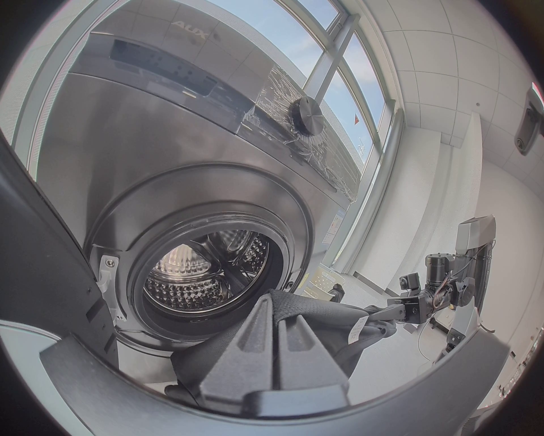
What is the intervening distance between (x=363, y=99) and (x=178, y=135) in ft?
6.249

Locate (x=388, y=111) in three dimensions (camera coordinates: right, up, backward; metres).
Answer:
(1.793, 1.638, -1.559)

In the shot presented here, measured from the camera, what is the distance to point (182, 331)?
0.240 m

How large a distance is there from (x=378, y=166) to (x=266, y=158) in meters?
2.387

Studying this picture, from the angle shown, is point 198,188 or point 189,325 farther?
point 189,325

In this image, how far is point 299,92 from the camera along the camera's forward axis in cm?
17.3

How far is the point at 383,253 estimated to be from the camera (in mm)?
1844

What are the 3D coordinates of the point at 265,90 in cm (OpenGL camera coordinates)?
(-0.7, 15.1, -14.0)

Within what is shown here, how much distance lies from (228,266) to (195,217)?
0.493 meters

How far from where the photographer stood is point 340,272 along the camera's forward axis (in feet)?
6.530

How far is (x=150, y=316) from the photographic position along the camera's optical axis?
6.99 inches

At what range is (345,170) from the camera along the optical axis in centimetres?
31.1

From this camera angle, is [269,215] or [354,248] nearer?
[269,215]

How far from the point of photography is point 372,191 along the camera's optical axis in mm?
1859

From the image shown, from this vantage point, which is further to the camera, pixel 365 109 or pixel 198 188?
pixel 365 109

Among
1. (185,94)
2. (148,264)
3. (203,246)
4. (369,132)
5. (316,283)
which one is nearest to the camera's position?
(185,94)

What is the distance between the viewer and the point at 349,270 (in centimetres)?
208.4

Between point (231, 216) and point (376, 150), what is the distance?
7.932ft

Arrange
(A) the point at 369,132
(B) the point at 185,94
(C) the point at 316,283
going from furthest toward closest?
1. (A) the point at 369,132
2. (C) the point at 316,283
3. (B) the point at 185,94

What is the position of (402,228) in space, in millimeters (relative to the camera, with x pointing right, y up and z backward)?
(1914, -162, -1710)

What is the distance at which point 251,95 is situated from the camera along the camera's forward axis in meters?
0.132

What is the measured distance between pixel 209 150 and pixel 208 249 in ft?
1.525

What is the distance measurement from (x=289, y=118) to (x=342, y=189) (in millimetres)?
220
